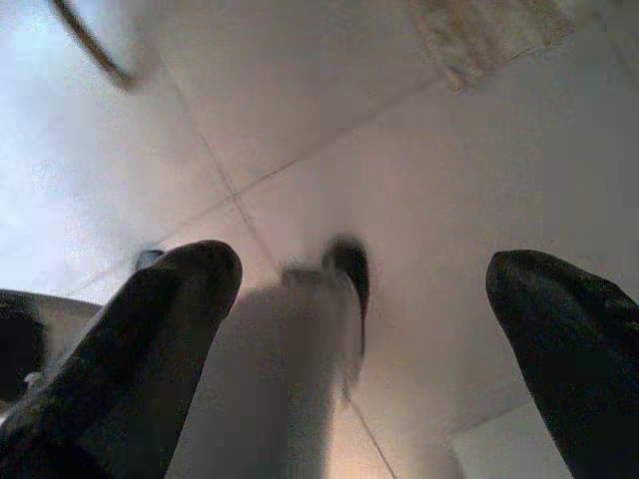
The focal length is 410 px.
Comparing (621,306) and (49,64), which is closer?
(621,306)

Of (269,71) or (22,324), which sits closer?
(22,324)

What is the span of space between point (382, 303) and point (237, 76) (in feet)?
1.387

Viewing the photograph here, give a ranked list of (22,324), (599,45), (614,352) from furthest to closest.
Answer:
(599,45) > (22,324) > (614,352)

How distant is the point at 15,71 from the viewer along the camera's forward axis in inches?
24.66

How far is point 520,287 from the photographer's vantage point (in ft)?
0.283

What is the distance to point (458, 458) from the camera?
2.203 feet

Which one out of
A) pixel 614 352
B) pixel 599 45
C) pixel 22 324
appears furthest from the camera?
pixel 599 45

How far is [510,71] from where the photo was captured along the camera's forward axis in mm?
592

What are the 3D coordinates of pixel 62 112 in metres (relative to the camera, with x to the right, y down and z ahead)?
(-0.405, -0.194, 0.633)

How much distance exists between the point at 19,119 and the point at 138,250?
27.6 centimetres

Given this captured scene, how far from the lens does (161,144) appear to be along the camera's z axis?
2.088 ft

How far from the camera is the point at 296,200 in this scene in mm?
639

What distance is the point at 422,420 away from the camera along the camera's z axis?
2.234ft

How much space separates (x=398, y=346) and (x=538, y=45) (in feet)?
1.651

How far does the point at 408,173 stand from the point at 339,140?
117mm

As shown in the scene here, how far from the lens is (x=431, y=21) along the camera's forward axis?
585mm

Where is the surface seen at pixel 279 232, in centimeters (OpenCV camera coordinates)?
(-6.6, -0.5, 64.9)

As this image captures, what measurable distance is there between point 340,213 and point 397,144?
5.34 inches

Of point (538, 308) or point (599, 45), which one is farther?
point (599, 45)

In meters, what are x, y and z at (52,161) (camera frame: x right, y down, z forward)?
(-0.429, -0.119, 0.646)

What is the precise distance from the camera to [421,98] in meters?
0.599

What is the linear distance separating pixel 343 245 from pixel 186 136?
0.992ft
